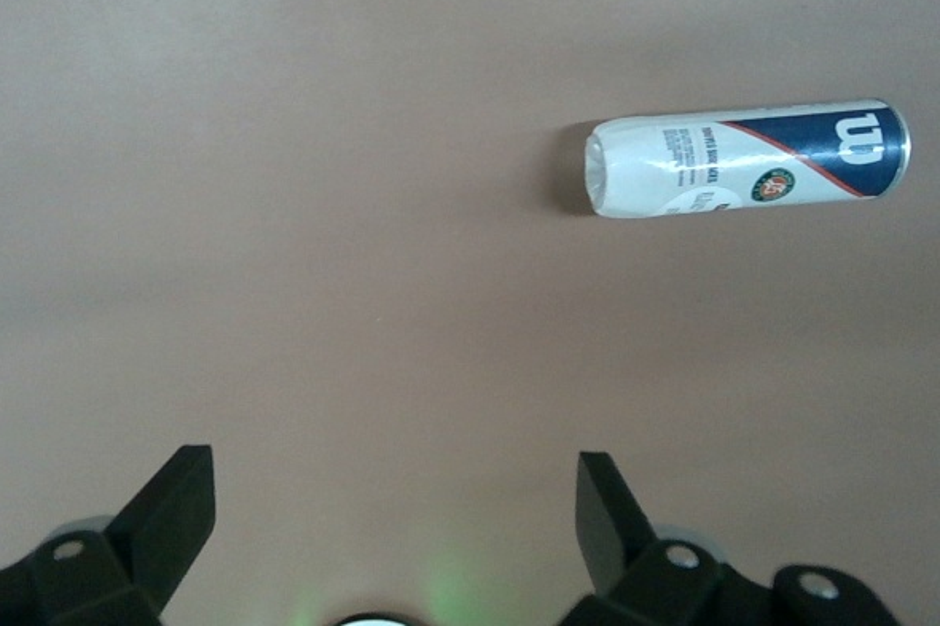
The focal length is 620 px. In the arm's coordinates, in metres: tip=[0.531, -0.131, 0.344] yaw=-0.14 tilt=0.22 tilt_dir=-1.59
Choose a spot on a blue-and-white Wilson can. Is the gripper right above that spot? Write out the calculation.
Blue-and-white Wilson can: at (832, 152)
Spot straight below the gripper: (408, 194)
Offset right in the image: about 0.297 m
Offset up in the image: about 0.039 m
Image right, in the arm's axes = (cos(yaw), sin(yaw)) = (cos(-0.14), sin(-0.14)) = (0.990, -0.140)
Image up, in the arm's axes = (-sin(yaw), cos(yaw)) = (0.140, 0.990)
Move = offset right * image right + offset up * image up = 0.297 * (0.990, -0.140) + 0.039 * (0.140, 0.990) = (0.299, -0.003) m
Target = tip + move = (0.531, -0.131) + (0.299, -0.003) = (0.830, -0.134) m
Distance to move = sqrt(0.299^2 + (-0.003)^2) = 0.299 m
Lined up (within 0.02 m)? 0.299 >= 0.02, so no
